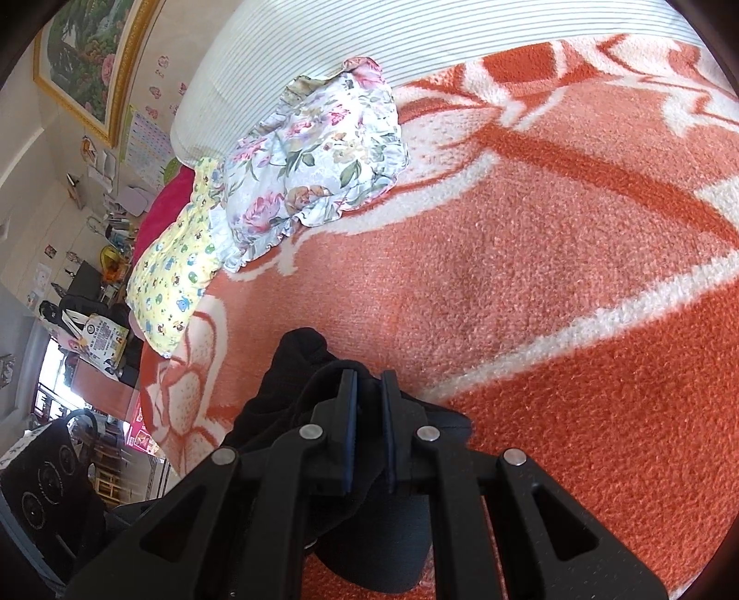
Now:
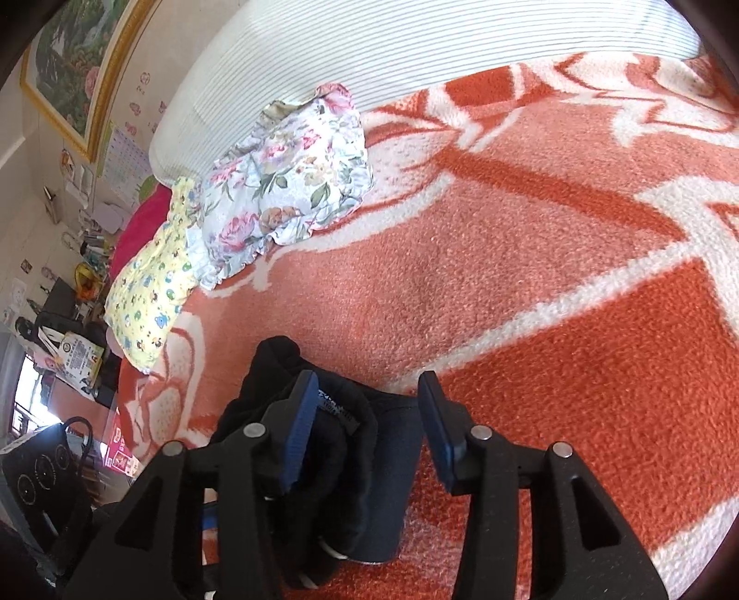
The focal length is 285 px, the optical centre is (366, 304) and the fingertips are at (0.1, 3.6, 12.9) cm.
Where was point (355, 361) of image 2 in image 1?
[387, 360]
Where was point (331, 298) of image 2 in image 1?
[362, 287]
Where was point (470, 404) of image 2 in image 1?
[518, 424]
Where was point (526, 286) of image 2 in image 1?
[586, 287]
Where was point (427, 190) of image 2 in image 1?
[469, 170]
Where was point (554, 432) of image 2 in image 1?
[607, 465]
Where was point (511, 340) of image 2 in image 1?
[568, 350]
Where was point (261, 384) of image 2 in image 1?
[284, 379]
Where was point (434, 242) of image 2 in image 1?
[479, 228]
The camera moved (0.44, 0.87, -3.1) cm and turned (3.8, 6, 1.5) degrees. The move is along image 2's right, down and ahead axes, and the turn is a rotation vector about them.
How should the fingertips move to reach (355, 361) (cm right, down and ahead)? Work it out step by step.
In image 1: (387, 360)
Lens distortion: small
Corrected for the turn = (387, 360) rotated by (-3.8, -6, -1.5) degrees = (359, 380)
Shift in y = 380 - 361 = 19 px
Pixels from centre = 380 - 304 = 76 px
Depth = (focal length · move down - pixels from centre · move ahead) / shift = (285 · 0.87 - 76 · (-3.1)) / 19 = (247.95 - (-235.6)) / 19 = 483.55 / 19 = 25.4 cm
Right of the camera = (x - centre x) · depth / focal length = (355 - 366) · 25.4 / 285 = -1.0 cm
Down from the camera = (y - centre y) · depth / focal length = (361 - 304) · 25.4 / 285 = 5.1 cm
Offset = (right, down, depth) - fingertips = (-1.0, 5.1, 25.4) - (0.1, 3.6, 12.9) = (-1.1, 1.5, 12.5) cm
If I closed now, would that point be between the fingertips? no
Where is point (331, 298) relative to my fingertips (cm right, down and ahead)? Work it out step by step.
In image 1: (362, 287)
Lens distortion: small
Corrected for the turn = (362, 287) rotated by (-3.8, -6, -1.5) degrees = (332, 306)
Shift in y = 306 - 298 = 8 px, too small to triangulate
Estimated depth ≈ 31.2 cm
Right of the camera = (x - centre x) · depth / focal length = (331 - 366) · 31.2 / 285 = -3.8 cm
Down from the camera = (y - centre y) · depth / focal length = (298 - 304) · 31.2 / 285 = -0.7 cm
Offset = (right, down, depth) - fingertips = (-3.8, -0.7, 31.2) - (0.1, 3.6, 12.9) = (-3.9, -4.3, 18.3) cm
If I closed now, would that point be between the fingertips? no
